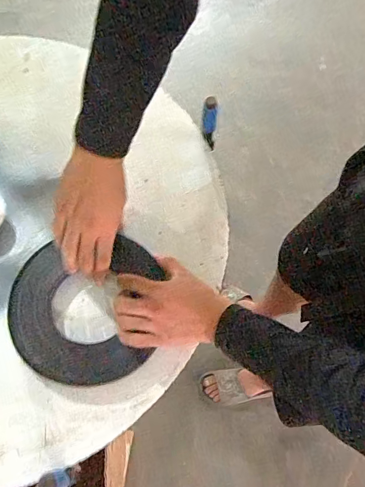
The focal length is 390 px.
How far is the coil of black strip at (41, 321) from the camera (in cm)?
55.7
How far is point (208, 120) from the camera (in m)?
0.65
